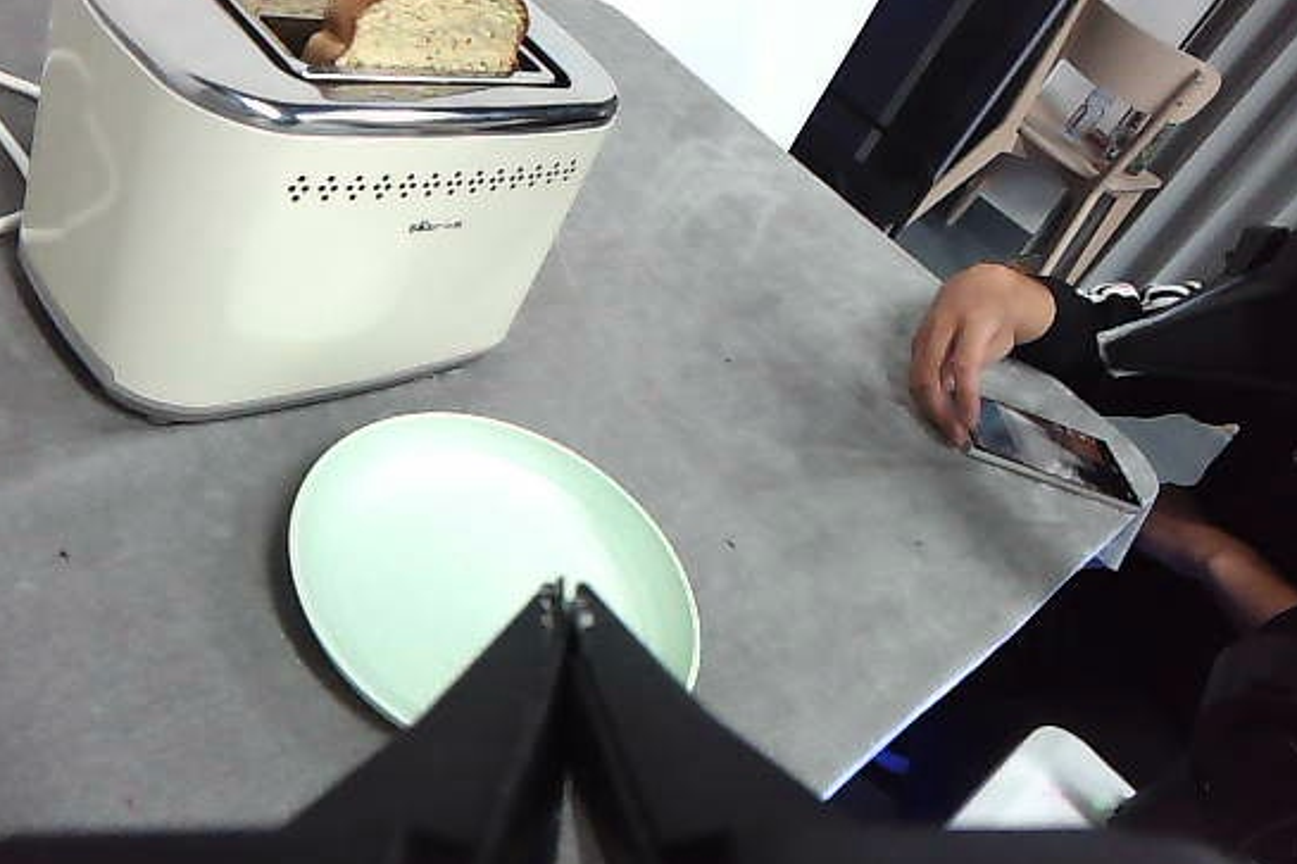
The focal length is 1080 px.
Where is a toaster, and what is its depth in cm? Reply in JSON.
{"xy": [258, 232], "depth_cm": 43.5}
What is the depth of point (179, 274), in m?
0.444
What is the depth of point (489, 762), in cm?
8.8
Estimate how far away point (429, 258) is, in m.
0.516
